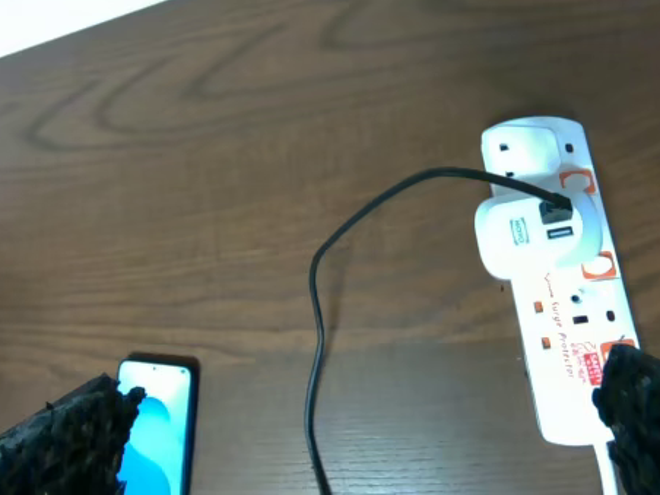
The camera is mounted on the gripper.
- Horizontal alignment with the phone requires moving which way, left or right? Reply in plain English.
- The answer is left.
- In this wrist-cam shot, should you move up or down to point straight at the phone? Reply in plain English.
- Down in the wrist-cam view.
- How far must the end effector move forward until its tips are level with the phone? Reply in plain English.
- Roughly 18.7 cm.
